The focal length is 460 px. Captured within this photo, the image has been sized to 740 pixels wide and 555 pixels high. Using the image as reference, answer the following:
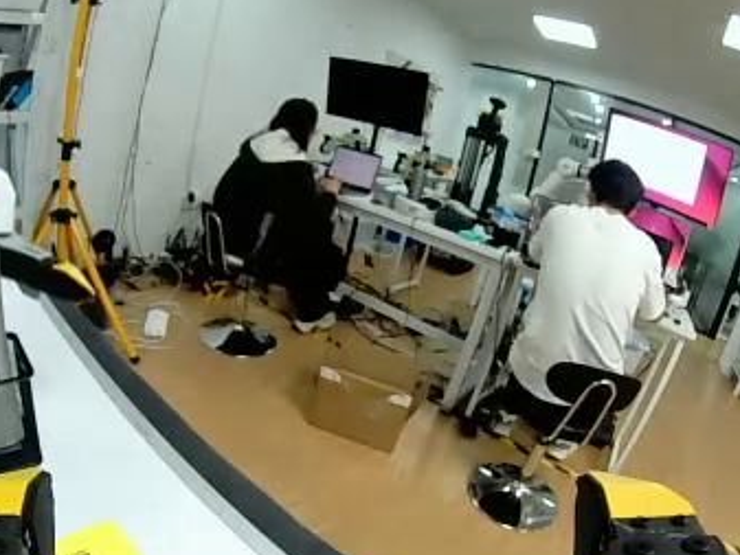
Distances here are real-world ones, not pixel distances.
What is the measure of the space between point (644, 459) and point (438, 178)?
117.28 inches

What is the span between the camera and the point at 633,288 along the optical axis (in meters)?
1.224

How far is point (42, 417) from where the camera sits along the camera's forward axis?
0.353m

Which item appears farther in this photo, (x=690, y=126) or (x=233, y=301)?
(x=690, y=126)

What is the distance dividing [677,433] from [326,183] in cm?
246.6

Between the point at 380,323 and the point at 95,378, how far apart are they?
2324 millimetres

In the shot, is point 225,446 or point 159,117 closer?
point 225,446

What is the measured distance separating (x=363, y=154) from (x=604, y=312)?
4.943ft

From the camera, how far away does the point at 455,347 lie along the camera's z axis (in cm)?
230.9

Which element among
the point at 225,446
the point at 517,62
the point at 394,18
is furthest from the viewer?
the point at 517,62

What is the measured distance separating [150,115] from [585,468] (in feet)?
9.753

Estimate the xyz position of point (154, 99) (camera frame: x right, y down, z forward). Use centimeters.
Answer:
(-126.3, -107.9, 241.3)

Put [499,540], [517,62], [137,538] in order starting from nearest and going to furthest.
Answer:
[137,538] < [499,540] < [517,62]

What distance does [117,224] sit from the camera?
2.489 metres

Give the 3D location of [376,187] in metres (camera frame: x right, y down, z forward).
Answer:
(0.036, -0.434, 2.215)

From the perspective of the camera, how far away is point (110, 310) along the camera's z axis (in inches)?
65.72

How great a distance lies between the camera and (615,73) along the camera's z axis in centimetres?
466.8

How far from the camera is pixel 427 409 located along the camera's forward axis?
79.55 inches

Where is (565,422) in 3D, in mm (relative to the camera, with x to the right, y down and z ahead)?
(579, 415, 1223)

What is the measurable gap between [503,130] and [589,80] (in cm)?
131.2

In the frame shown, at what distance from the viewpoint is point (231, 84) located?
9.318 feet

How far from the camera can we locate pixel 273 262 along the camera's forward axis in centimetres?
193.7

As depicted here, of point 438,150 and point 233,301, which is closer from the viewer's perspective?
point 233,301
